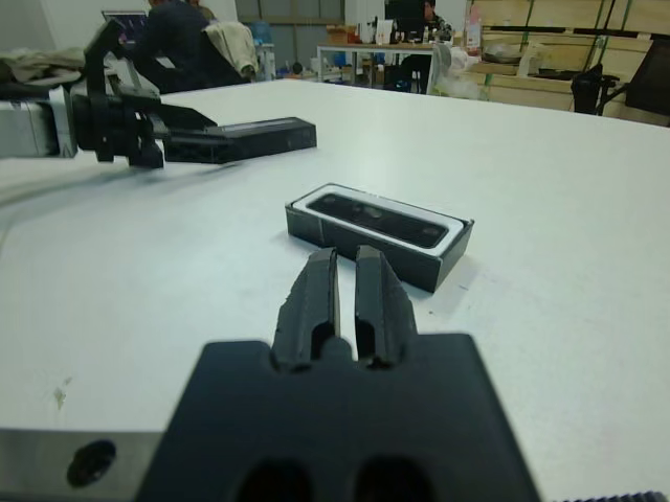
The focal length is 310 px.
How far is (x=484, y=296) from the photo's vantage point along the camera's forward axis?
16.2cm

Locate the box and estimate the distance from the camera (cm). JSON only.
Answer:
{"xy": [419, 267], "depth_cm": 16.0}

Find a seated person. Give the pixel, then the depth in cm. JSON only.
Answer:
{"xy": [173, 36], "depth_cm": 168.9}

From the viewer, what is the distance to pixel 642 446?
0.102 metres

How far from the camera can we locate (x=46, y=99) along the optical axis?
244 millimetres

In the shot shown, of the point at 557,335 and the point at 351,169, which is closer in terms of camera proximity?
the point at 557,335

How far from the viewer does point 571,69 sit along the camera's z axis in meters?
2.227

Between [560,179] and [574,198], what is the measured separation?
1.70 inches

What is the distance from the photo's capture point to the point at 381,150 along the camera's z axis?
0.365 metres

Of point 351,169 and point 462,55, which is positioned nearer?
point 351,169

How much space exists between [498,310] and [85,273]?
0.225 meters

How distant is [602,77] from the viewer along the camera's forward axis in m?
1.683

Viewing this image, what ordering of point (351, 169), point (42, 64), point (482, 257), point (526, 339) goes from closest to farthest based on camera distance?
point (526, 339), point (482, 257), point (351, 169), point (42, 64)

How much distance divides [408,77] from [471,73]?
3.903 feet

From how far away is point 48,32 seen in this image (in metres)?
2.218

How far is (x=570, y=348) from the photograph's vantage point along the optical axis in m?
0.135

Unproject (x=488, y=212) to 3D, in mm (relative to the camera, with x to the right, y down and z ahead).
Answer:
(109, -42, 238)

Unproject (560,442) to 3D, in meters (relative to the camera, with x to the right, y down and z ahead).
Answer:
(0.072, 0.059, 0.104)

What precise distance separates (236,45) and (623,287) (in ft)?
7.279
